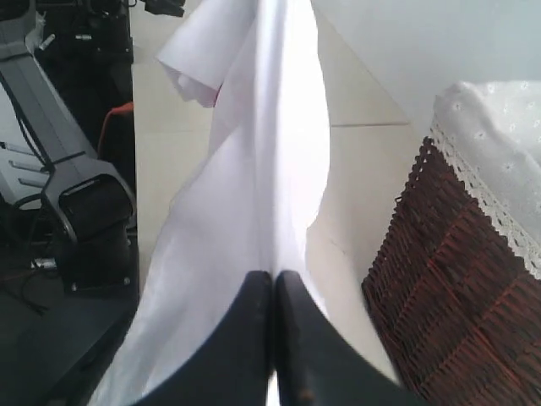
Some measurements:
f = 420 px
[request] Quick one: pixel x=333, y=226 nearer the lens than pixel x=112, y=234?
(a) No (b) Yes
[reply] (a)
[request] What's the camera depth reading for pixel x=528, y=205?
(a) 1.403 m (b) 2.764 m (c) 0.361 m (d) 0.712 m
[reply] (c)
[request] Depth to pixel x=366, y=58, please.
(a) 0.796 m (b) 1.820 m (c) 1.204 m (d) 0.527 m
[reply] (c)
[request] Pixel x=112, y=234 is how far from pixel x=363, y=207?
(a) 0.215 m (b) 0.466 m
[reply] (b)
[request] Find the depth of pixel x=430, y=83.
(a) 1.765 m (b) 0.955 m
[reply] (b)
